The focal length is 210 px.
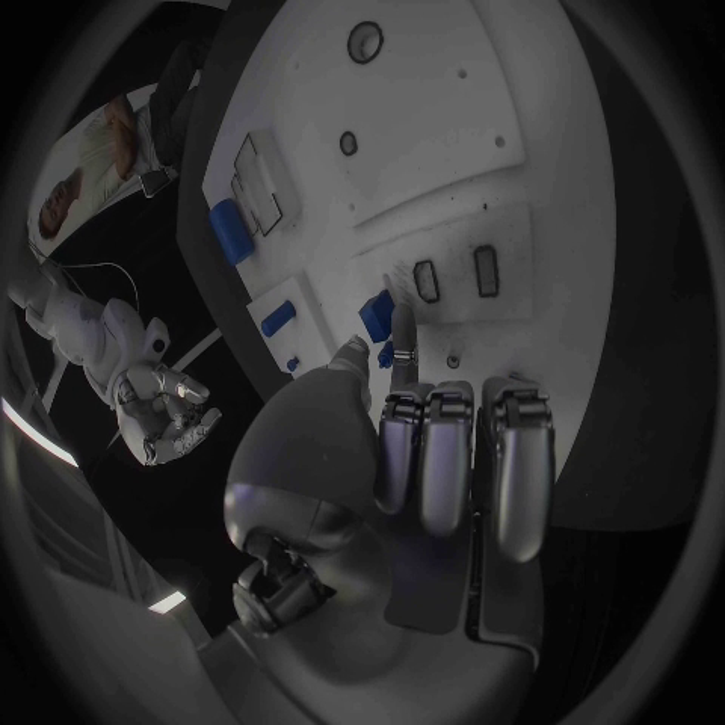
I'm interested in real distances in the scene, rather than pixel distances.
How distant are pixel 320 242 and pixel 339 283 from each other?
0.033m

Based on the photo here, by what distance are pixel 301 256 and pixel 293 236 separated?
0.057 ft

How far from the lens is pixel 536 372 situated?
0.382 ft

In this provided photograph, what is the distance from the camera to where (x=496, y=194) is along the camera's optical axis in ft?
0.264

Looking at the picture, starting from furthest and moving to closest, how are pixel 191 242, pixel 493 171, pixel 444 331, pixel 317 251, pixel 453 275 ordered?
pixel 191 242
pixel 317 251
pixel 444 331
pixel 453 275
pixel 493 171

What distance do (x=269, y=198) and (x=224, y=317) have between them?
431 mm

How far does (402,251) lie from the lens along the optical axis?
122 millimetres

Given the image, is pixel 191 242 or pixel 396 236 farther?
pixel 191 242

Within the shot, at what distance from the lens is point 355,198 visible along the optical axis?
118mm

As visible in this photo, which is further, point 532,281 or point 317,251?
point 317,251

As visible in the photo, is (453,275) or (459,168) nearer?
(459,168)

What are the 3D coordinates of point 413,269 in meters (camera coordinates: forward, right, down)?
(0.125, 0.031, -0.048)

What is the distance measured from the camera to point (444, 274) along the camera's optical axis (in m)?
0.115

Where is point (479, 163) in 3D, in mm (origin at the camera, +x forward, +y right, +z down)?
(72, 54, -76)

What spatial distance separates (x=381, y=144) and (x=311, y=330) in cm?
16.2

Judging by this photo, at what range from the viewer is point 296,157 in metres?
0.127

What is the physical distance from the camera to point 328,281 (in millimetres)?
186

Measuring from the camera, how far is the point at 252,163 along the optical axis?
0.125m

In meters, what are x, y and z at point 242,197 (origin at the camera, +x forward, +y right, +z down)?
(0.162, -0.125, -0.136)

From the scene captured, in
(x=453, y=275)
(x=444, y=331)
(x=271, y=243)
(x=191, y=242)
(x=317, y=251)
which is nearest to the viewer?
(x=453, y=275)

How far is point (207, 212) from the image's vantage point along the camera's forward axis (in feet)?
0.851

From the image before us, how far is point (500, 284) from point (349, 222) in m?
0.102

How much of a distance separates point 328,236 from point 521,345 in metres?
0.160
